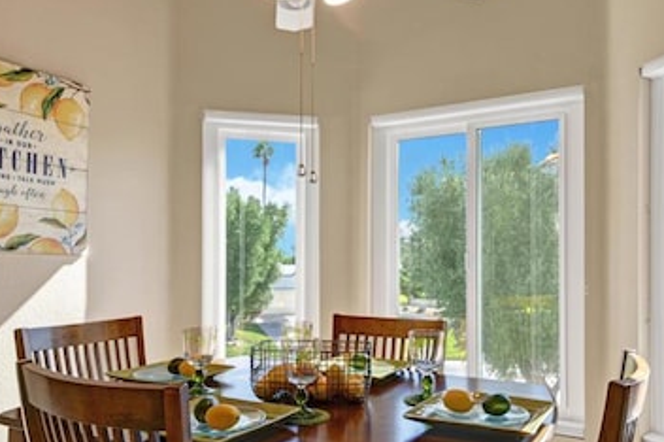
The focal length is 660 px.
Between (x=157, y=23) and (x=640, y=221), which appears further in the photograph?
(x=157, y=23)

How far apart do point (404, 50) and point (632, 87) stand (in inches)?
44.7

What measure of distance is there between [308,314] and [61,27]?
1.67 meters

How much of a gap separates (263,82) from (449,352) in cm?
161

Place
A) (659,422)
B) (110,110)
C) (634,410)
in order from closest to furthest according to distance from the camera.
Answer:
1. (634,410)
2. (659,422)
3. (110,110)

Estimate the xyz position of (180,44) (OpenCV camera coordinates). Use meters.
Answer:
(-0.72, -0.83, 3.22)

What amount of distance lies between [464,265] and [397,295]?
1.29ft

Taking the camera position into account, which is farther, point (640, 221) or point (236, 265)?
point (236, 265)

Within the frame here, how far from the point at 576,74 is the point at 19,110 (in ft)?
7.29

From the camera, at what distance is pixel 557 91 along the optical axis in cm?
280

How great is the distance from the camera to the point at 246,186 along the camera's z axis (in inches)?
132

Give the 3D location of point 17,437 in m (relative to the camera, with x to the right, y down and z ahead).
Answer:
(-0.79, 0.54, 1.66)

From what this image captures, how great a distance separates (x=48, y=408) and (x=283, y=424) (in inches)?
21.2

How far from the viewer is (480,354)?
3.05m

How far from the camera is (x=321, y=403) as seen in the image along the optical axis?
5.91ft

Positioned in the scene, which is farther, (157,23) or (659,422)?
(157,23)

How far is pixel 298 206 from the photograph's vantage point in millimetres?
3397

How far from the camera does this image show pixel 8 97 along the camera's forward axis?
8.20ft

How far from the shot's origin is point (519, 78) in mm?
2910

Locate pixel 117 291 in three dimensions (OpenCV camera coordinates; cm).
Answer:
(-94, 32, 293)

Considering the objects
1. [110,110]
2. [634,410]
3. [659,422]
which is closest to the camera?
[634,410]

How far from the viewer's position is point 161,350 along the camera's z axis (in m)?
3.10

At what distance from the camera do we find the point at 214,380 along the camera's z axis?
6.73 ft
